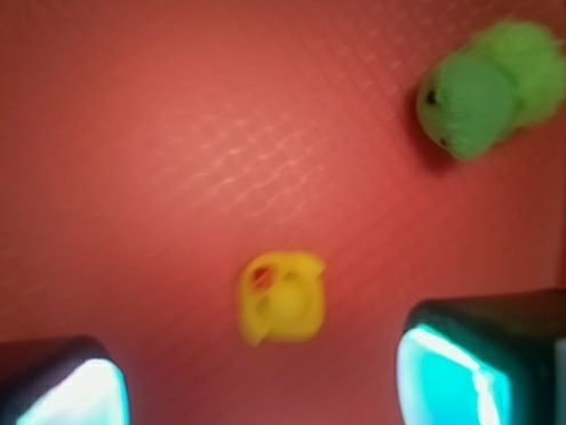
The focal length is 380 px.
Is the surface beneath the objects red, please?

Yes, it is red.

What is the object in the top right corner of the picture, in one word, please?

Toy

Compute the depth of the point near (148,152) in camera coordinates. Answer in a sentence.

It's about 14.0 cm away.

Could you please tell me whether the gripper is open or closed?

The gripper is open.

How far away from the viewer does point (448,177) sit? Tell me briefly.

Close to 16.1 cm.

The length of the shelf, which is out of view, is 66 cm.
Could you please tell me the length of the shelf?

66 cm

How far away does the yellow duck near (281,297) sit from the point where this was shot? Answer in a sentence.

I'd estimate 14.2 cm.

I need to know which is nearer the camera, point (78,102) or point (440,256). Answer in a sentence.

I'd say point (78,102).

